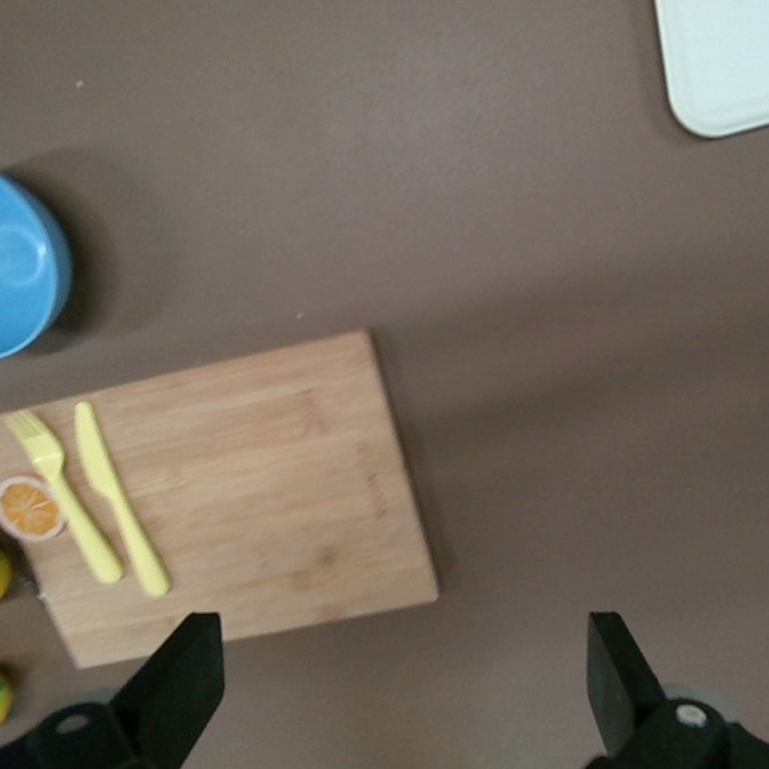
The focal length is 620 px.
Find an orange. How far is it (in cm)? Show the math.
Position in the image: (26, 508)
Edge pixels: (9, 477), (41, 540)
Size in the image = sqrt((41 - 9)^2 + (540 - 477)^2) = 71 px
True size ≈ 5.7 cm
Distance from the camera = focal length * true size / size in the image = 620 * 5.7 / 71 = 49.8 cm
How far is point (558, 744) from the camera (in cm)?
58.1
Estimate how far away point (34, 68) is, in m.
0.420
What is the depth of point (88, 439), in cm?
48.0
